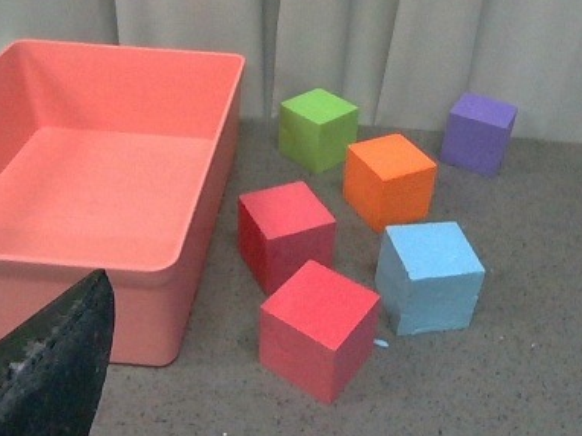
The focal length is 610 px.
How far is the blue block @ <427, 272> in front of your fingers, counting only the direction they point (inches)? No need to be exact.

10

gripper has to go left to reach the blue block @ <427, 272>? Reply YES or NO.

NO

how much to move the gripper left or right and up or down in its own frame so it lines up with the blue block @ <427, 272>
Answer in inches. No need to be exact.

right by 3 / down by 8

